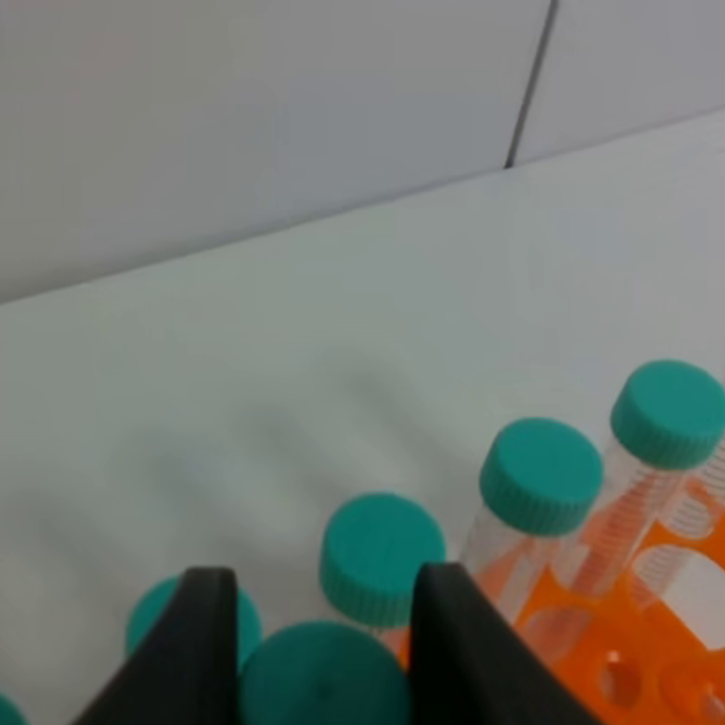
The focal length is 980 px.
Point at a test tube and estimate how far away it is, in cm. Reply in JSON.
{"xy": [325, 703], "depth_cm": 11.1}
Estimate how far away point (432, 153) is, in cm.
44.4
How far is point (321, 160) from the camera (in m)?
0.414
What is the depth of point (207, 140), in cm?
37.9
